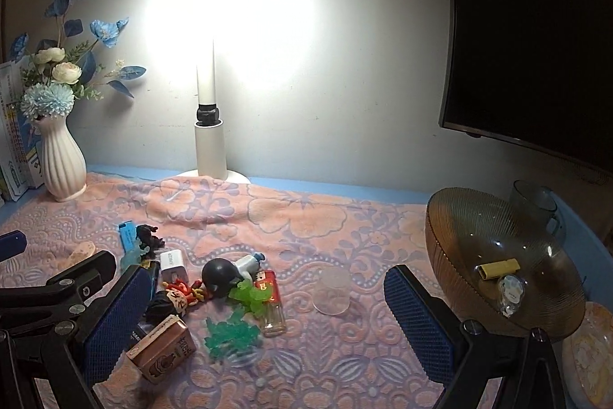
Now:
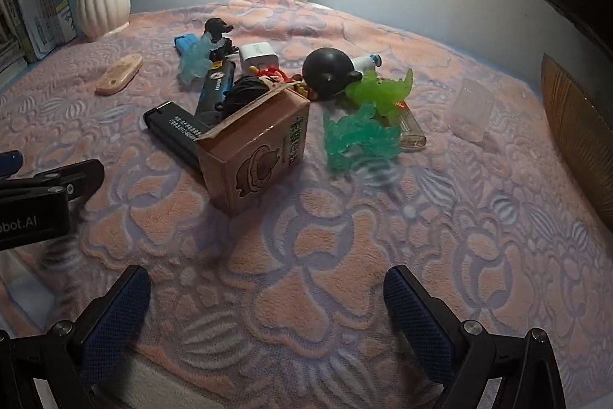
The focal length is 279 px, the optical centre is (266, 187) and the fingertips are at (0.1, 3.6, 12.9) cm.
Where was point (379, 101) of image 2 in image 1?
[250, 303]
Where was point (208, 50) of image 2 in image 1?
[139, 255]
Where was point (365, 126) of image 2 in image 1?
[236, 326]
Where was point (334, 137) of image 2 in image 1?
[214, 336]
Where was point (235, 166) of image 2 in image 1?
[147, 368]
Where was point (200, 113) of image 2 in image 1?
[134, 308]
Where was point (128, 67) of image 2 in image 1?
[85, 256]
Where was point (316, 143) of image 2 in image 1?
[201, 342]
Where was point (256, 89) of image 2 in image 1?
[164, 307]
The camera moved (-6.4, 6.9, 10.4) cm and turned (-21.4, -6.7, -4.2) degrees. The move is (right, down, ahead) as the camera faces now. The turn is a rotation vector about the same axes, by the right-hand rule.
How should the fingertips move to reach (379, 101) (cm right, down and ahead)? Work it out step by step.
In image 1: (250, 303)
Lens distortion: too large to triangulate
Depth by eye ≈ 17.2 cm
Right of the camera ≈ 7.7 cm
Down from the camera ≈ -5.8 cm
Offset = (right, down, depth) − fingertips = (7.7, -5.8, 17.2) − (0.1, 3.6, 12.9) = (7.6, -9.4, 4.3) cm
Between the fingers? no
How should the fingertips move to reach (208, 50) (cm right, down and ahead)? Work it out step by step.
In image 1: (139, 255)
Lens distortion: too large to triangulate
Depth by eye ≈ 20.7 cm
Right of the camera ≈ -4.8 cm
Down from the camera ≈ -11.4 cm
Offset = (right, down, depth) − fingertips = (-4.8, -11.4, 20.7) − (0.1, 3.6, 12.9) = (-4.9, -15.0, 7.8) cm
Between the fingers? no
